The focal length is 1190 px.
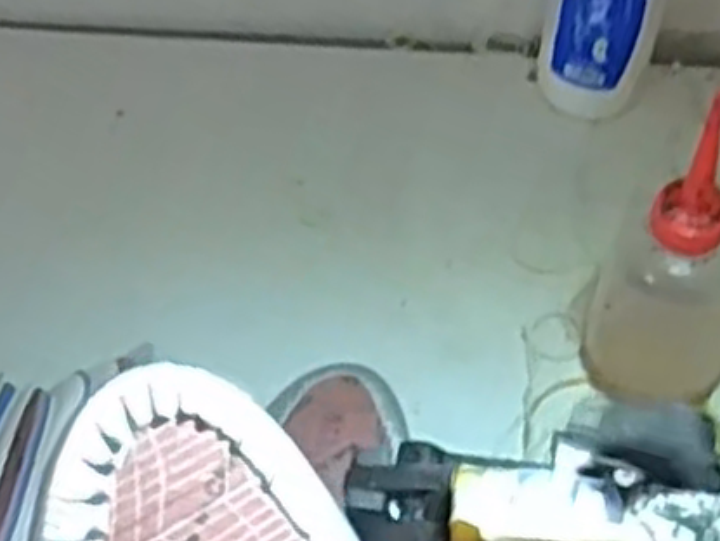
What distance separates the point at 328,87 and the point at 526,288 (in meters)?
0.162

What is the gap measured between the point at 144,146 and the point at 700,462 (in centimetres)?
37.7

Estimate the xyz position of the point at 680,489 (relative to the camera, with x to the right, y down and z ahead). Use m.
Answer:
(0.090, 0.061, 0.331)

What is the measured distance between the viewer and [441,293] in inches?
22.77

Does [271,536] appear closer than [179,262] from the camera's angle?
Yes

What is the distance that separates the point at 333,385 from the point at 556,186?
159 mm

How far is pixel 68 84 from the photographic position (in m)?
0.641

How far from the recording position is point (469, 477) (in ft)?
1.097

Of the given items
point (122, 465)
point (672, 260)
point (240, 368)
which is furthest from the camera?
point (240, 368)

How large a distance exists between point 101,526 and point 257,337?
330mm

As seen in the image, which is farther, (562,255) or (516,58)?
(516,58)

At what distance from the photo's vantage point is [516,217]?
595mm

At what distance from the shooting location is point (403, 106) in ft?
2.079

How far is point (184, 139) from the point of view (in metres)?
0.629

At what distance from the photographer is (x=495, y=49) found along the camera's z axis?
646 millimetres

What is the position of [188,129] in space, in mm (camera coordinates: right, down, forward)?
(-91, -75, 632)

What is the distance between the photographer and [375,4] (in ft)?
2.093

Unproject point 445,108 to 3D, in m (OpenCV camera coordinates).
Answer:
(0.045, -0.086, 0.630)

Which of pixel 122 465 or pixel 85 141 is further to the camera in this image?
pixel 85 141

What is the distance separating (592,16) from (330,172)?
0.155 metres

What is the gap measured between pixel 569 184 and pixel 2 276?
0.280 m

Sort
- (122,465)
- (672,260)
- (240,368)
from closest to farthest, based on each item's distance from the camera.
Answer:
(122,465), (672,260), (240,368)

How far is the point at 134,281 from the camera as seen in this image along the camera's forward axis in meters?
0.577
